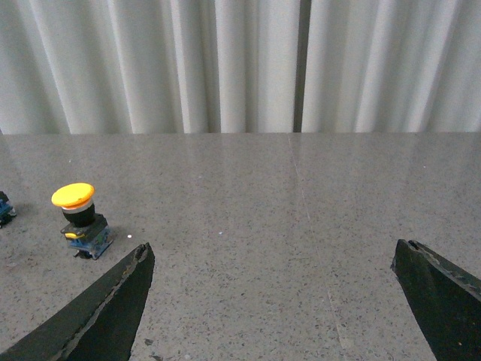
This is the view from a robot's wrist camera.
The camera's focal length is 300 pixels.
> Along the gripper's pointing direction, would the yellow cap located at column 72, row 195 lie beyond a 7 centimetres advance? Yes or no?
Yes.
> Relative to the gripper, is the yellow cap located at column 72, row 195 on the left? Yes or no?
Yes.
